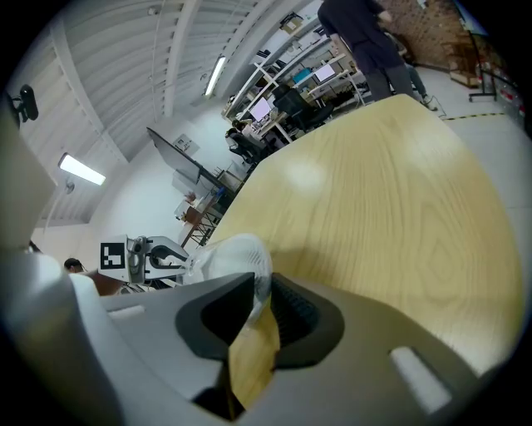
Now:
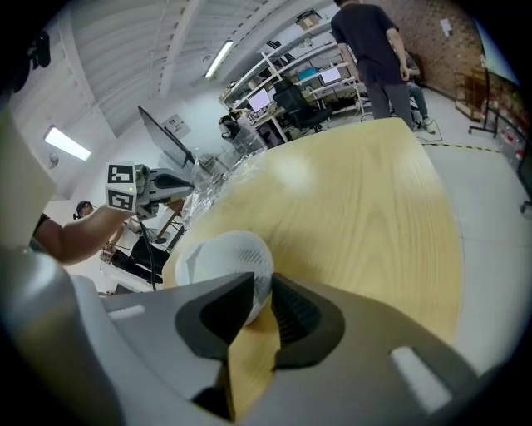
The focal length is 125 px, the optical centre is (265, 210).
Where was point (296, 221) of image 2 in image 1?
[334, 198]
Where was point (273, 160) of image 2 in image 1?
[290, 155]
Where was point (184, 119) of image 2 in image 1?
[192, 137]
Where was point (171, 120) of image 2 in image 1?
[179, 140]
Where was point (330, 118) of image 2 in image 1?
[332, 115]
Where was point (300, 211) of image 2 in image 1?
[335, 189]
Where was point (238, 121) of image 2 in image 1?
[243, 132]
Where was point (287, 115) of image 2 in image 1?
[289, 119]
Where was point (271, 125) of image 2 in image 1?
[276, 131]
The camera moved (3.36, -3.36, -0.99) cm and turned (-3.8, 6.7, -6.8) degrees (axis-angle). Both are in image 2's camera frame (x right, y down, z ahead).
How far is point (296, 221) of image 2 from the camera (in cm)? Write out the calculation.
Match in image 1: (334, 198)
Lens distortion: too large to triangulate
Depth by eye ~ 18.1 cm
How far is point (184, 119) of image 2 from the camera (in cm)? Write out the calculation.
Match in image 1: (192, 137)
Lens distortion: too large to triangulate
Depth by eye ~ 238.7 cm
